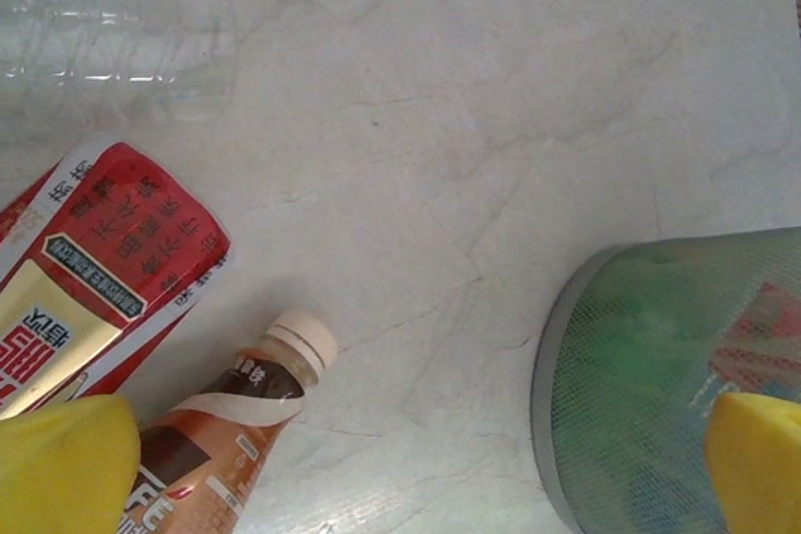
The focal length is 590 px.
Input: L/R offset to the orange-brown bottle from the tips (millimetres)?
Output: Left: 77 mm
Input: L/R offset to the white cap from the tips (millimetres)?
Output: Left: 53 mm
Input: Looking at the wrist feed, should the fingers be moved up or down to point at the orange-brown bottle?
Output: Down
